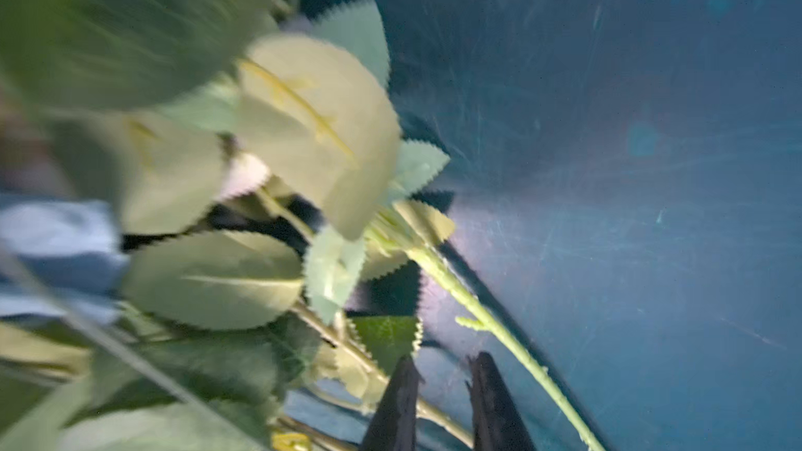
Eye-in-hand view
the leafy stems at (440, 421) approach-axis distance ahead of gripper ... 3.3 centimeters
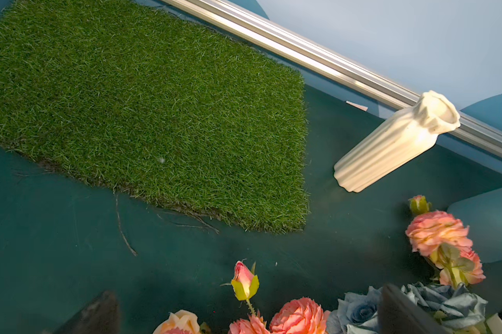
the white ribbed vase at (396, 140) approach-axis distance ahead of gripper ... 22.0 centimeters
